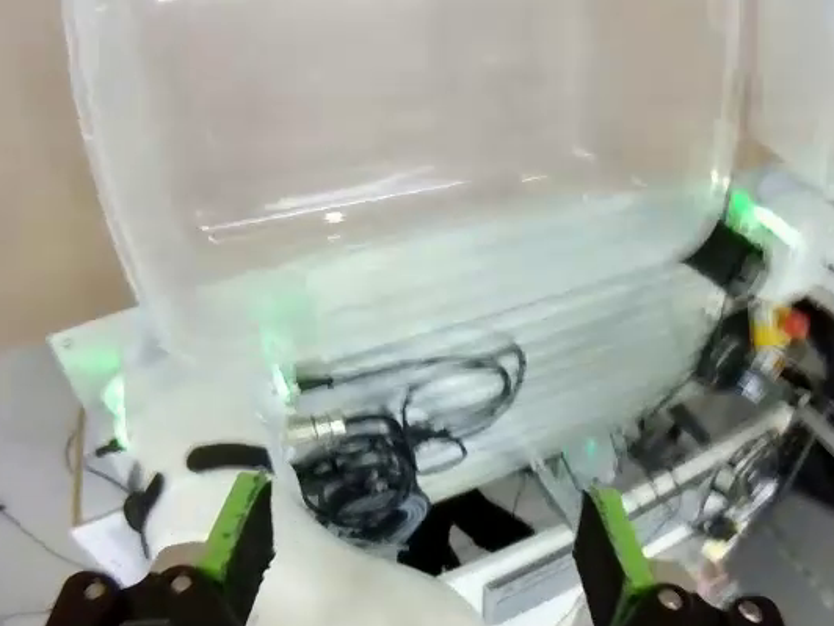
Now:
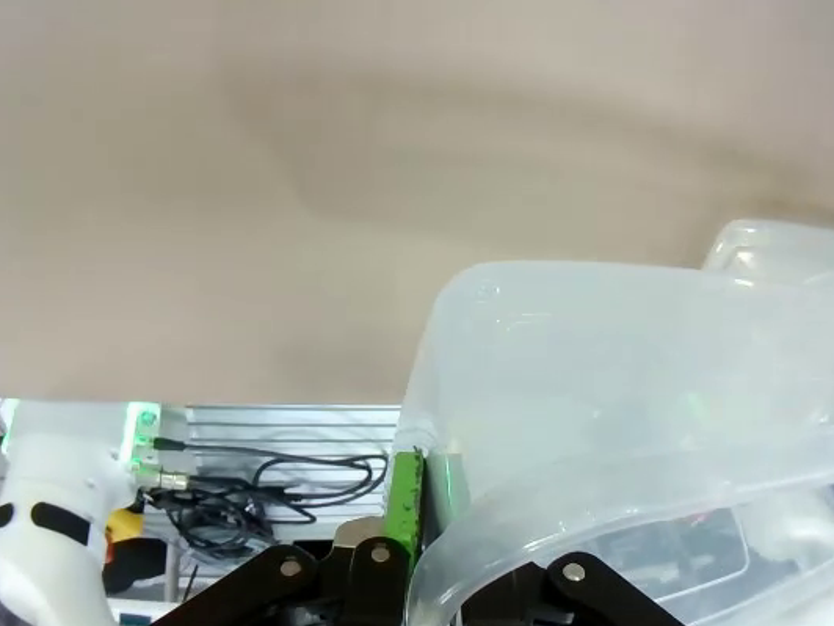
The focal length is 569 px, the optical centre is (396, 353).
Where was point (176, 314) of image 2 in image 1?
[384, 106]
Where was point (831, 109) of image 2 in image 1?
out of view
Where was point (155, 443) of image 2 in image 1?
[299, 387]
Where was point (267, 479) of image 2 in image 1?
[410, 421]
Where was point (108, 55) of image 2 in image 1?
out of view
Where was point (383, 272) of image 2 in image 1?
[564, 34]
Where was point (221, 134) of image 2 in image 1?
out of view
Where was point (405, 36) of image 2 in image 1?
out of view
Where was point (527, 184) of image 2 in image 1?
out of view
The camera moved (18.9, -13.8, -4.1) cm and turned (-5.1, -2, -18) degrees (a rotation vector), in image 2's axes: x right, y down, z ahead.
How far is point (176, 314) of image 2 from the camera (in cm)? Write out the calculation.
In image 1: (384, 106)
Lens distortion: too large to triangulate
Estimated depth ≈ 33.5 cm
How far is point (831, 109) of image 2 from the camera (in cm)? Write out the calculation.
In image 1: out of view, so can't triangulate
Estimated depth ≈ 27.3 cm
